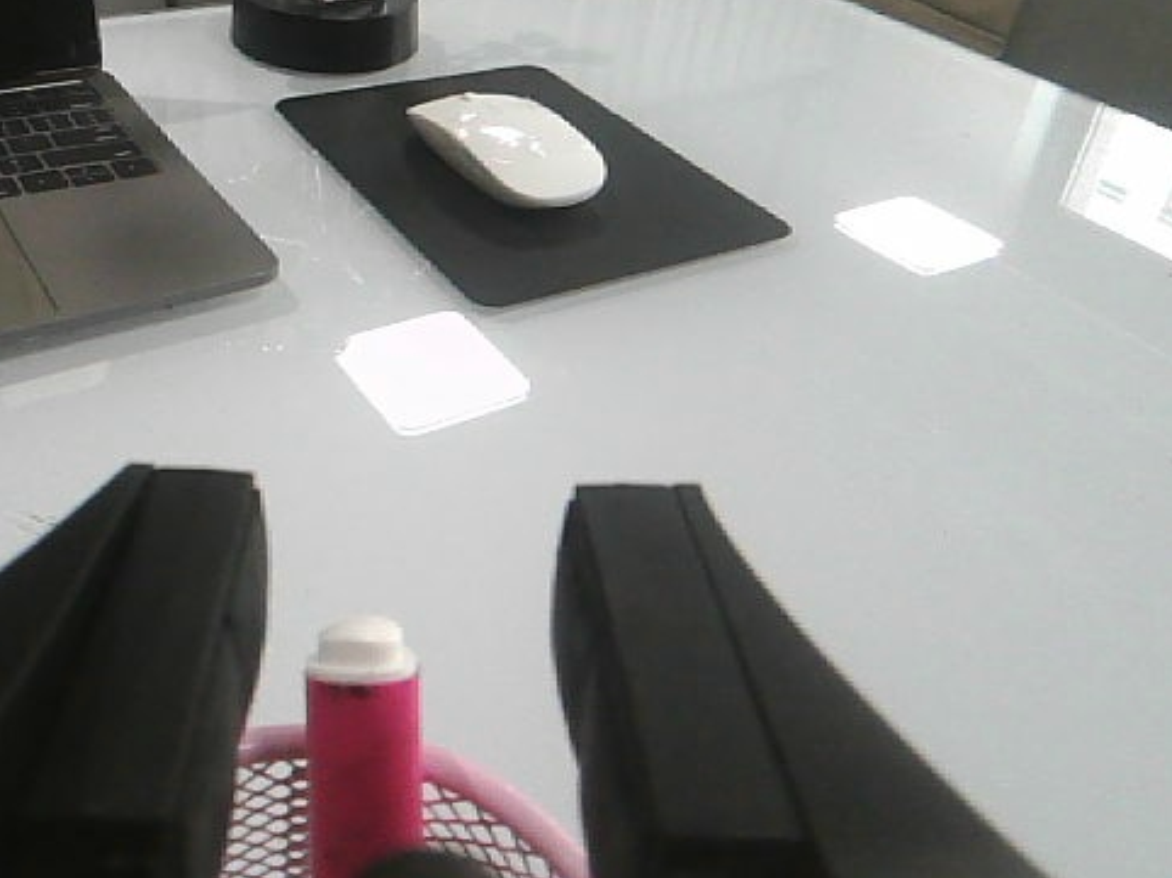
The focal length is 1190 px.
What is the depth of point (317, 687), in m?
0.159
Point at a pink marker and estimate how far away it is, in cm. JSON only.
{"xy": [363, 674], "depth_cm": 15.7}
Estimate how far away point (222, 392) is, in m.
0.400
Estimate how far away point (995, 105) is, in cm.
69.1
